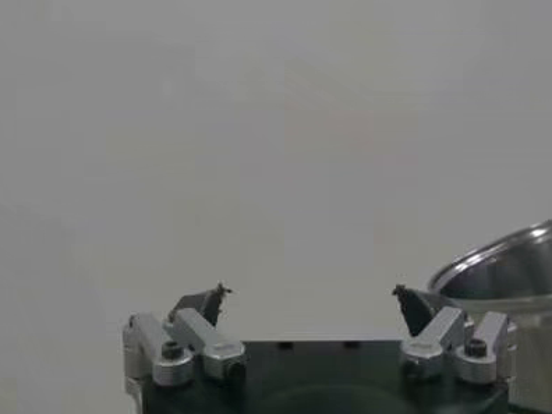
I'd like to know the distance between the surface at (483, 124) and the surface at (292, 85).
about 0.291 metres
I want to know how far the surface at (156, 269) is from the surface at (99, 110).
about 0.219 metres
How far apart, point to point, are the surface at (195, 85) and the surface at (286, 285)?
about 0.294 metres
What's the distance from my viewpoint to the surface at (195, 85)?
about 0.607 metres
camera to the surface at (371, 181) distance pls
about 0.642 metres
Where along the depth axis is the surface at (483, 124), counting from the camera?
about 0.667 metres
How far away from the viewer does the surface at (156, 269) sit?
about 0.613 metres
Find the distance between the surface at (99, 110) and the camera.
about 0.589 metres
